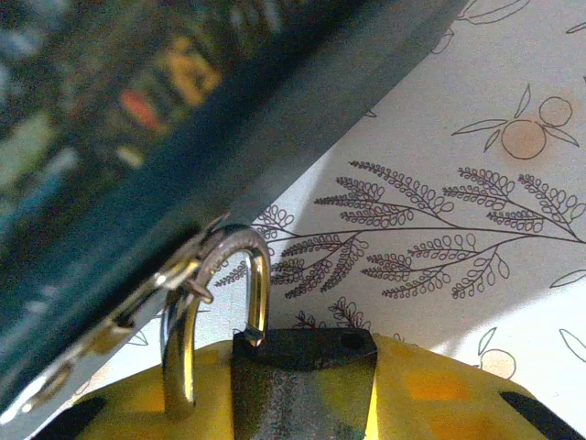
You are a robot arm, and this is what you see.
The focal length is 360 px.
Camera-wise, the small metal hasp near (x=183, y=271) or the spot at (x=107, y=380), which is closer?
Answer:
small metal hasp near (x=183, y=271)
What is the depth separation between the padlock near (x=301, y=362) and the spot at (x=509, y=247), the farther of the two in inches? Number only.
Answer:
0.8
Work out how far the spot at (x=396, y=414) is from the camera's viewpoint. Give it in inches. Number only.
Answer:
2.5
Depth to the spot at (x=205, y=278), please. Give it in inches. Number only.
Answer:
2.4
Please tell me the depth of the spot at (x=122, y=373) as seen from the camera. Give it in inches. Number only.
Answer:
3.8
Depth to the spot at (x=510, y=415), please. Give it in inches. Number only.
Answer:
2.2
